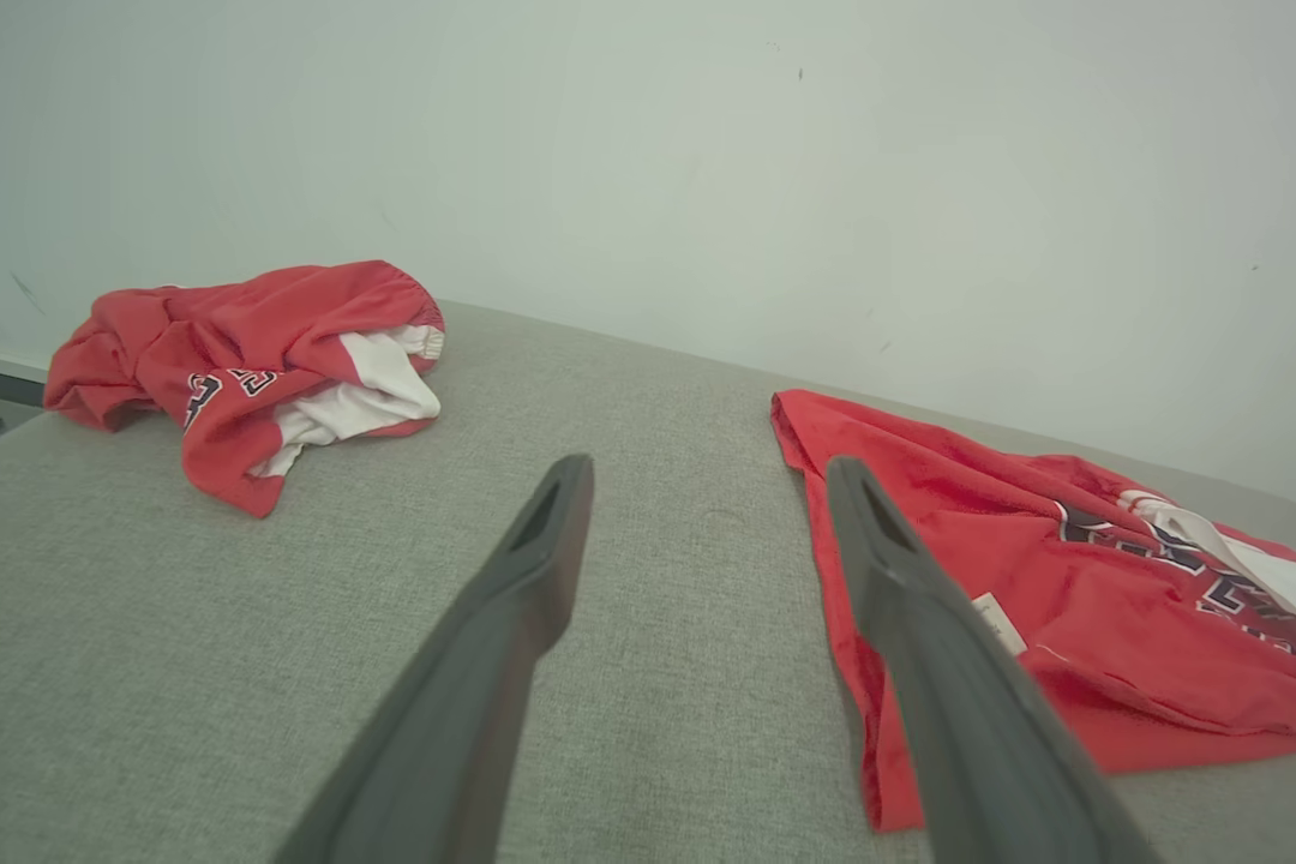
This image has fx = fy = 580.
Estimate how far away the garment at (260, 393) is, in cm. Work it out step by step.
Actual size ≈ 17.5 cm
Opposite edges: (72, 419), (424, 372)
Apparent size = √((424 − 72)² + (419 − 372)²) = 355 px
Depth = focal length × actual size / apparent size = 580 × 17.5 / 355 = 28.6 cm
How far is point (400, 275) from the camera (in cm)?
35.3
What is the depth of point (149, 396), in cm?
27.8
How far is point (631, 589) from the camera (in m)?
0.255
